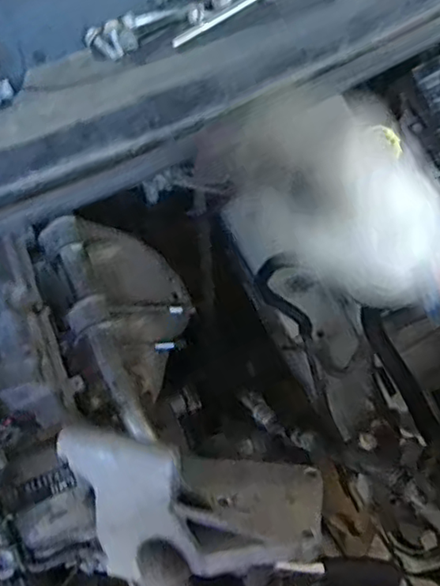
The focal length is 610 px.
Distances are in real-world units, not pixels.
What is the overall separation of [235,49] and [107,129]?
113mm

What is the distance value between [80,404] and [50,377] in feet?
0.162

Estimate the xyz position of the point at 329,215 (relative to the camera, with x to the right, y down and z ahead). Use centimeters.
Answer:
(5.7, -4.1, 31.9)

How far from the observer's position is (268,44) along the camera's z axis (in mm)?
449

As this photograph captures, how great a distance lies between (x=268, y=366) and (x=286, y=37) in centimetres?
70.7

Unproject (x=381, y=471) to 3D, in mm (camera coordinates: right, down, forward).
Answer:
(161, 176, 618)

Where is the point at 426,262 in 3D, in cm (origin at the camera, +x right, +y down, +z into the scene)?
(10.8, -1.6, 31.8)

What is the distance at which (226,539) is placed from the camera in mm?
405

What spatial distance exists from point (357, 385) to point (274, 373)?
21.7cm

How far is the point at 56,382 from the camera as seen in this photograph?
622 millimetres

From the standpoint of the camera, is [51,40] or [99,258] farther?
[99,258]

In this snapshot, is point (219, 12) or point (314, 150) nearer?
point (314, 150)

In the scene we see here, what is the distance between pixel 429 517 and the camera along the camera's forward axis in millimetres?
612

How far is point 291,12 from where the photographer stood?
0.453 meters

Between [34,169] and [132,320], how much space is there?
35.5 cm

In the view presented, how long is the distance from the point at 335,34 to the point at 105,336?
367 millimetres

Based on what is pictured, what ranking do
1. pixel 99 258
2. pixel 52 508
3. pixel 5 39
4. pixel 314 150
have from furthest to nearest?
1. pixel 99 258
2. pixel 52 508
3. pixel 5 39
4. pixel 314 150

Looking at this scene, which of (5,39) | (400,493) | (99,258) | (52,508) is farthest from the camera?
(99,258)

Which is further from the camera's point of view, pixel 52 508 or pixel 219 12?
pixel 52 508

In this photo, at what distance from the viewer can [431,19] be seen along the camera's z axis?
19.60 inches

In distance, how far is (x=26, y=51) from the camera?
0.442 metres

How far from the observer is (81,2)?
0.446 meters

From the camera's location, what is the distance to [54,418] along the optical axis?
597 mm
